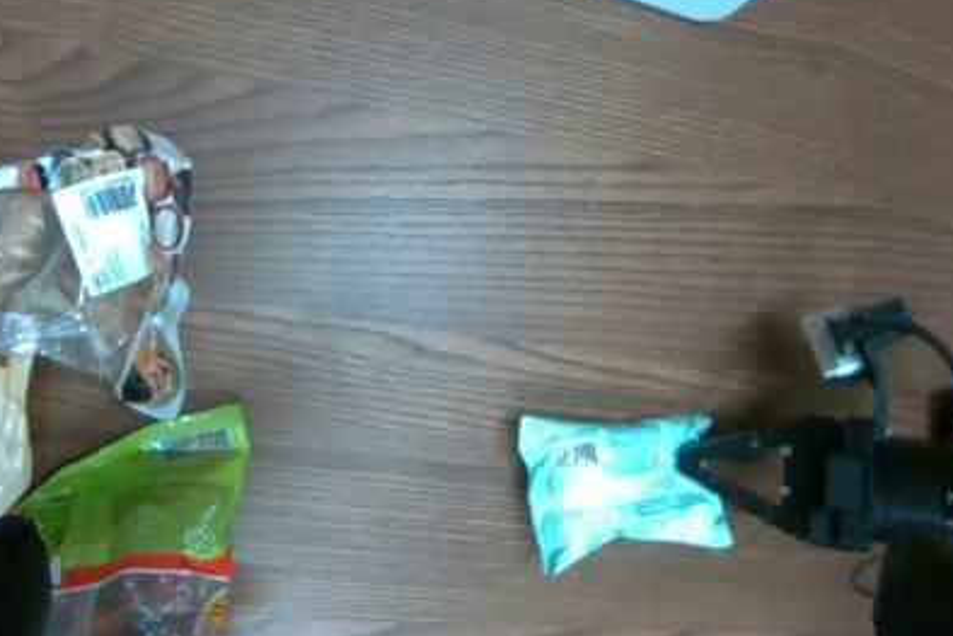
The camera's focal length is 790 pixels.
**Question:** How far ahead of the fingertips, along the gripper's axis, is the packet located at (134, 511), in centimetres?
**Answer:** 21.5 cm

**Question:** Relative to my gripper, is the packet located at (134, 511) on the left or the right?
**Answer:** left

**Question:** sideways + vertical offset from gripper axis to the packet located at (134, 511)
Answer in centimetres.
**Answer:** 15.0 cm to the left, 18.8 cm down

